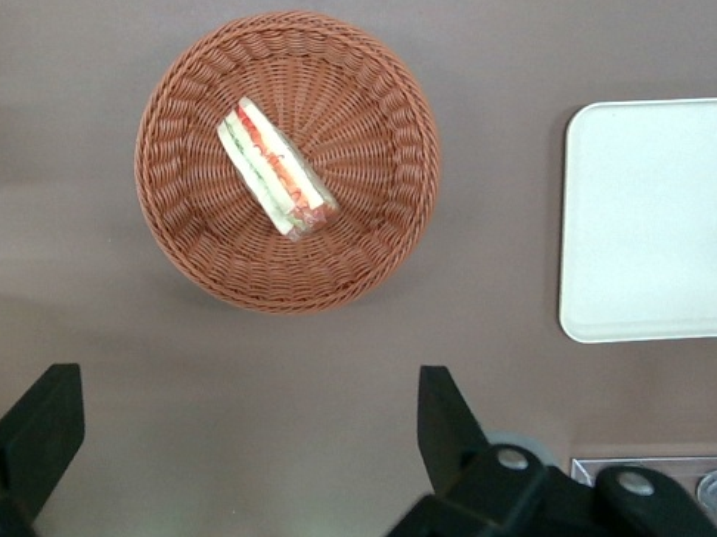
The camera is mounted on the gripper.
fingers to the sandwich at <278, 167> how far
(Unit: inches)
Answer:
13.8 in.
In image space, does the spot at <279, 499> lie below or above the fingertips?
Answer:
Below.
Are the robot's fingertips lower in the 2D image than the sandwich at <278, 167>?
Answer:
Yes.
